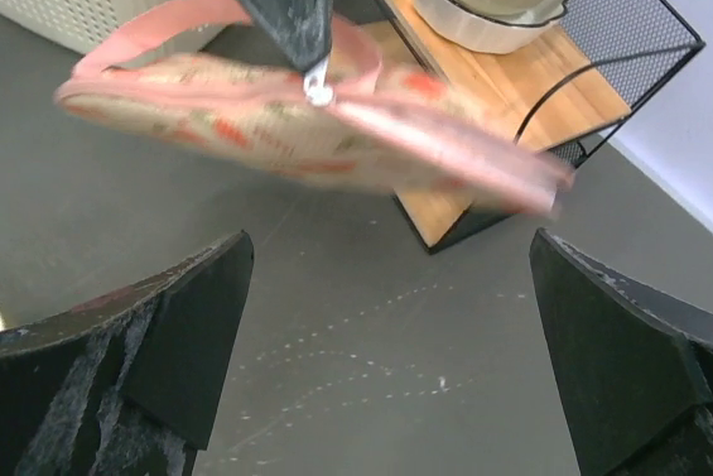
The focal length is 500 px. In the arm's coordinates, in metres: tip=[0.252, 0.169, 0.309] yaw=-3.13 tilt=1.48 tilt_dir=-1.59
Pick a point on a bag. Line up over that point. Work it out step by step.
Bag: pixel (380, 128)
Where the gripper would land: (290, 411)
Gap right in the picture ≈ -0.004 m
Gap up in the picture ≈ 0.044 m
Picture right, in the arm's axes = (cos(yaw), sin(yaw)) = (cos(-3.13), sin(-3.13)) = (-1.000, -0.012)
Picture up, in the arm's axes = (-sin(yaw), cos(yaw)) = (0.012, -1.000)
Move = gap right × picture right + gap up × picture up = -0.004 × (-1.000, -0.012) + 0.044 × (0.012, -1.000) = (0.005, -0.044) m
Target = tip + move = (0.252, 0.169) + (0.005, -0.044) = (0.257, 0.125) m
Distance to move = √(0.005² + (-0.044)²) = 0.044 m
Lined up before moving (within 0.02 m)? 0.044 ≥ 0.02, so no
